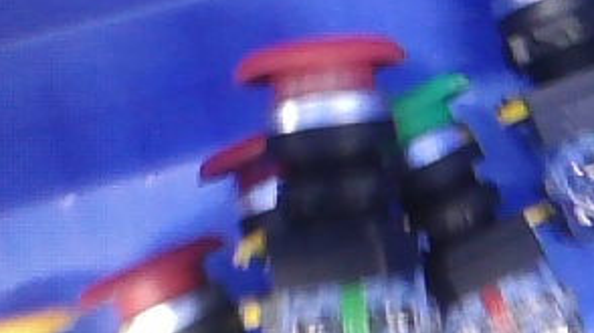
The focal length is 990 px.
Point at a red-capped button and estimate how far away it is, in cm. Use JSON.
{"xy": [326, 63], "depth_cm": 20.5}
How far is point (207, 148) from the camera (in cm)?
26.5
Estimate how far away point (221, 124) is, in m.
0.27
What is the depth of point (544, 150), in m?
0.24
